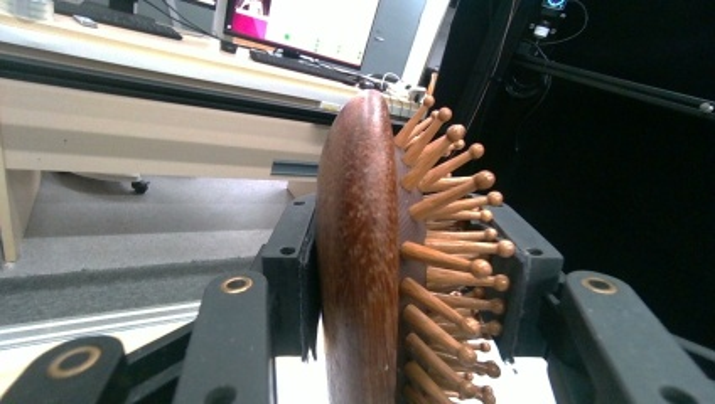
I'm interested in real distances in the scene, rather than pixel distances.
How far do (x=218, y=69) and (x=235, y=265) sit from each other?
2.436ft

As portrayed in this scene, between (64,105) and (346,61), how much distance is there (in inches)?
42.82

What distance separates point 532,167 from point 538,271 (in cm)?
139.8

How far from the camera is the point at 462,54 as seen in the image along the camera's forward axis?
4.105 feet

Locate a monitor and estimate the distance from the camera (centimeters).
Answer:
(329, 29), 158.9 centimeters

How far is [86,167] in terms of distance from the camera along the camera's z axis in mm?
1144

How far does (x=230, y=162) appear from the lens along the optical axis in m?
1.364

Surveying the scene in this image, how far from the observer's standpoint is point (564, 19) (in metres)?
1.192

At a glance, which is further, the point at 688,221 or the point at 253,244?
the point at 253,244

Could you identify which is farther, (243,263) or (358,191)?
(243,263)

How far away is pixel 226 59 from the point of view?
1227 millimetres

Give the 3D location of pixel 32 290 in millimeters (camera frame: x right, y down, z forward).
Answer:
(-982, 267, 1094)

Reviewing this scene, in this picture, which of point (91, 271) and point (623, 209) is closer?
point (623, 209)

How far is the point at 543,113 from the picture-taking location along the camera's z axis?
4.226 ft

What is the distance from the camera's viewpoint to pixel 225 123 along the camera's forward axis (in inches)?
49.88

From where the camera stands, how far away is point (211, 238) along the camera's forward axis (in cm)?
156.8

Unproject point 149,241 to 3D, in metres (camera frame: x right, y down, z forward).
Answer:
(-0.822, 0.155, 1.429)

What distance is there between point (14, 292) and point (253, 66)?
1005 millimetres

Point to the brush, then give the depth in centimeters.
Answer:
(358, 253), 7.2 centimeters
